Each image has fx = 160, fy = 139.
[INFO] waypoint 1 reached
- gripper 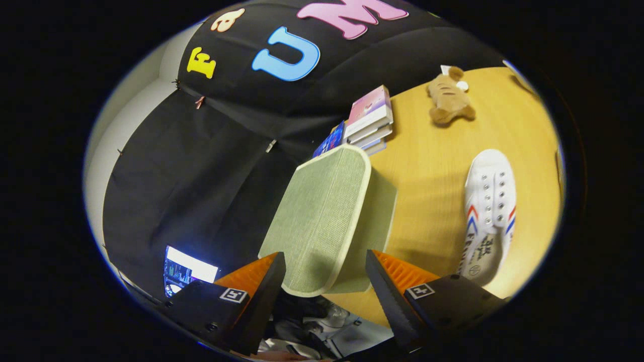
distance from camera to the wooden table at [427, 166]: 30.4 centimetres
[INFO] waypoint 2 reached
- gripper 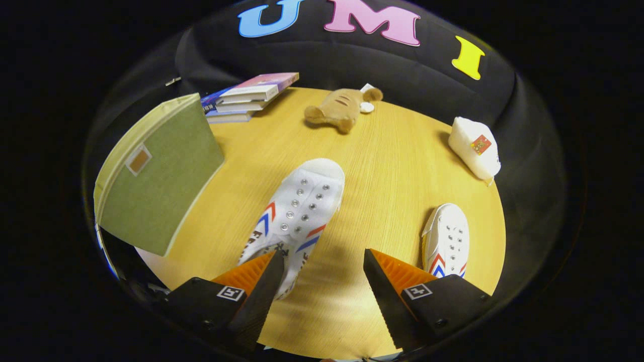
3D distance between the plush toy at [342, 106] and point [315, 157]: 16.2 centimetres
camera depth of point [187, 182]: 20.7 centimetres
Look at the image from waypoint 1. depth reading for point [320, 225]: 20.8 centimetres
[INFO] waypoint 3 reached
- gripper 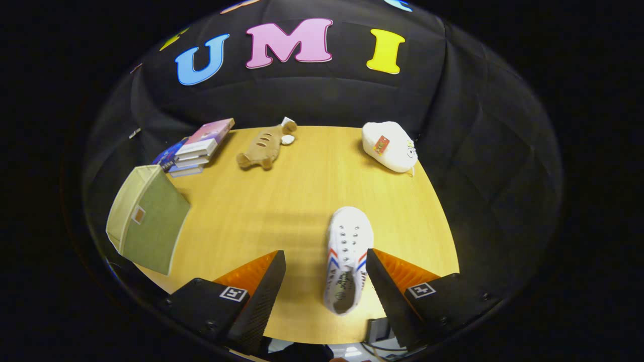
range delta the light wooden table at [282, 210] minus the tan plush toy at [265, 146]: -9.8 centimetres
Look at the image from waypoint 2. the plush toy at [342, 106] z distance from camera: 33.7 centimetres
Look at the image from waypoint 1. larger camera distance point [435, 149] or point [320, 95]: Point [320, 95]
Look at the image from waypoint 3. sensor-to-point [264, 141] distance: 46.8 centimetres
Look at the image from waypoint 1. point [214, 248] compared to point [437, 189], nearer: Point [437, 189]
